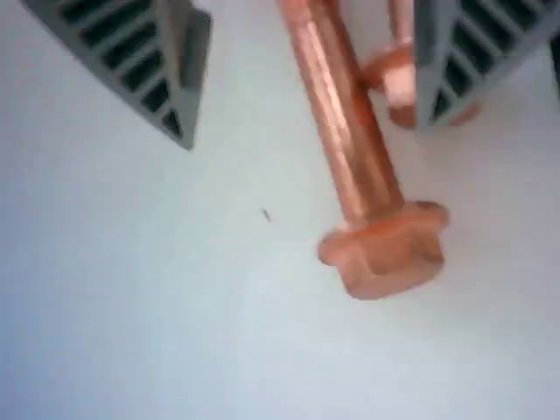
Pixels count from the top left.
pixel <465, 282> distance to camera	0.16 m
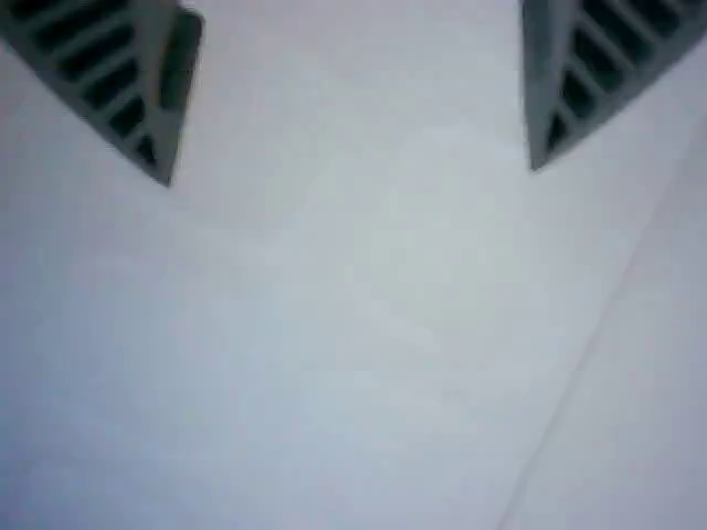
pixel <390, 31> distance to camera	0.31 m
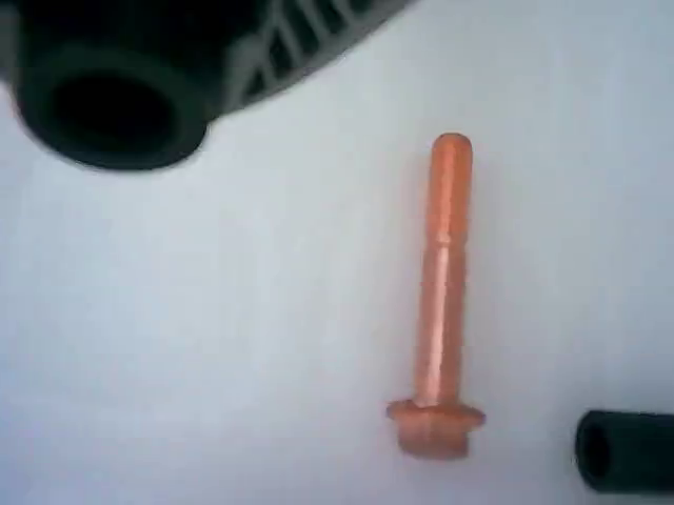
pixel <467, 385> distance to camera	0.26 m
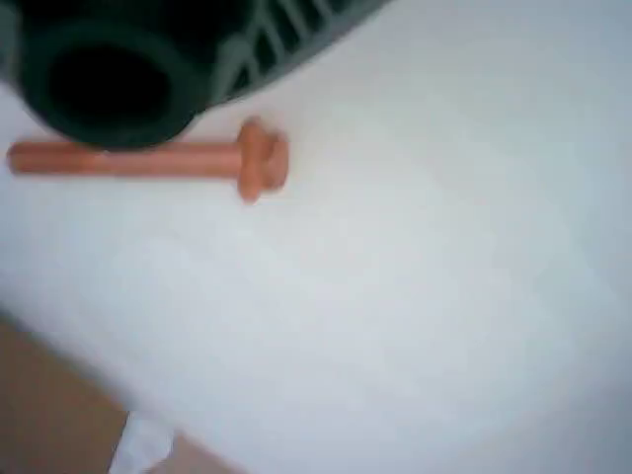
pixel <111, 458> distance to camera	0.19 m
